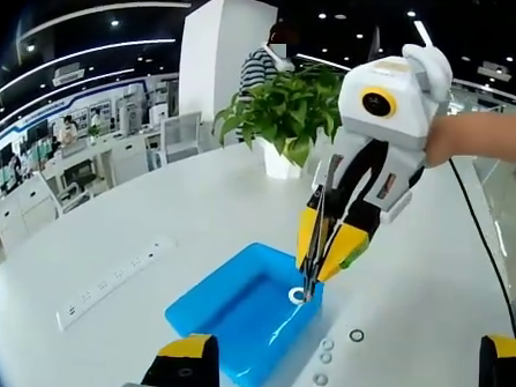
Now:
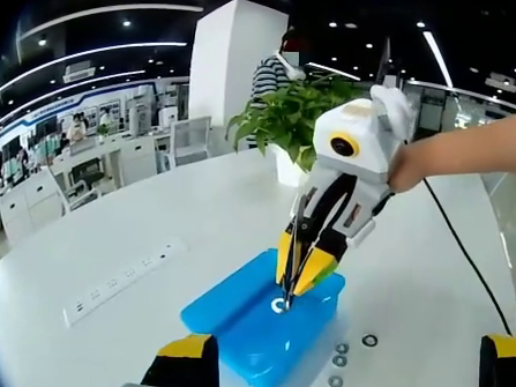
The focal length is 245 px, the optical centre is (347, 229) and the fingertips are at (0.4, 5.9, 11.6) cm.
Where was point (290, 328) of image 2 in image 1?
[275, 324]
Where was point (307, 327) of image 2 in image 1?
[292, 323]
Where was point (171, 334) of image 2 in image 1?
[162, 335]
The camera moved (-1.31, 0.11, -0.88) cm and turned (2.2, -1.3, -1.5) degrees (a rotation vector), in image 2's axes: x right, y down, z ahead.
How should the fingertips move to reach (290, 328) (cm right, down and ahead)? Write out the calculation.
In image 1: (275, 324)
Lens distortion: too large to triangulate
Depth by eye ≈ 27.1 cm
Right of the camera ≈ -6.9 cm
Down from the camera ≈ 12.0 cm
From the fingertips = (right, down, depth) - fingertips = (-6.9, 12.0, 27.1) - (0.4, 5.9, 11.6) = (-7.3, 6.1, 15.5) cm
Would the fingertips close on that exact spot? no
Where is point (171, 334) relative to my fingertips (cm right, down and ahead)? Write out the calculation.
In image 1: (162, 335)
Lens distortion: too large to triangulate
Depth by eye ≈ 22.2 cm
Right of the camera ≈ -21.8 cm
Down from the camera ≈ 13.0 cm
From the fingertips = (right, down, depth) - fingertips = (-21.8, 13.0, 22.2) - (0.4, 5.9, 11.6) = (-22.2, 7.1, 10.6) cm
Would the fingertips close on that exact spot? no
